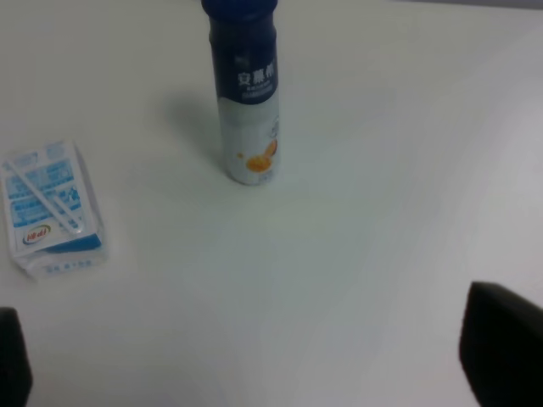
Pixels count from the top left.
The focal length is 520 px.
I'd like the distance from the camera to the carton at (51, 211). Tell me briefly. Roughly 40.6 cm from the viewpoint.
Distance of pixel (456, 68) from the lens? Tell me briefly. Roughly 54.4 cm from the viewpoint.
If you stretched a string from pixel (162, 25) straight to pixel (117, 114), how long would it be? Tell me briefly. It's about 14.0 cm.
Do you think pixel (344, 336) or pixel (316, 163) is closer to the camera? Tell me briefly. The closer one is pixel (344, 336).
